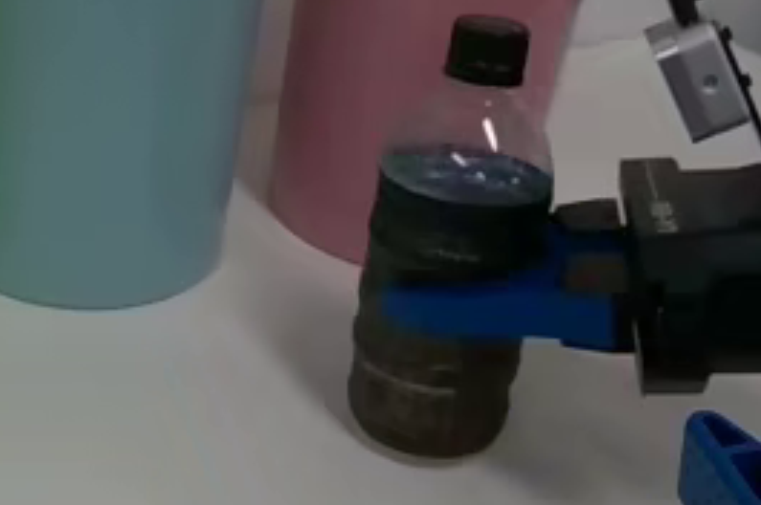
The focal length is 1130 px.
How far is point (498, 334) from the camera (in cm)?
38.6
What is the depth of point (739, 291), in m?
0.34
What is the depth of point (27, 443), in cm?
42.6
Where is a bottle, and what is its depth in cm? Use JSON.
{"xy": [472, 179], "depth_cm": 38.5}
